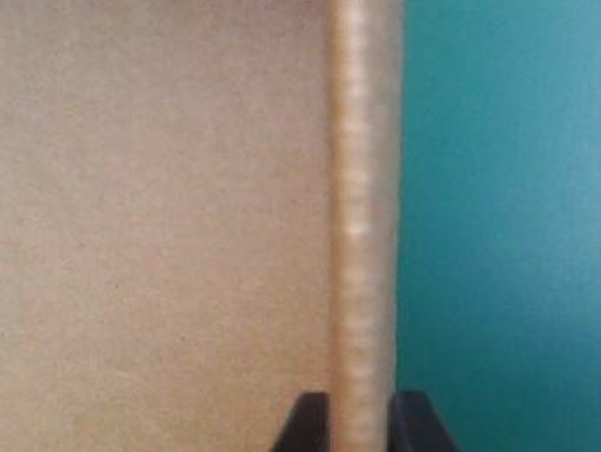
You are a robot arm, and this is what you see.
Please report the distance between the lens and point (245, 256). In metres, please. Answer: ~0.19 m
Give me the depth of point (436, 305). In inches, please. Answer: ~15 in
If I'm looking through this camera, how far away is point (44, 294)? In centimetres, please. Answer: ~20 cm
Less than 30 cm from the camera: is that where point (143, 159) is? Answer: Yep
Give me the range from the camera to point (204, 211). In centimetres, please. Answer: ~19 cm
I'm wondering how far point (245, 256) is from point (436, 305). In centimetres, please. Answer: ~21 cm
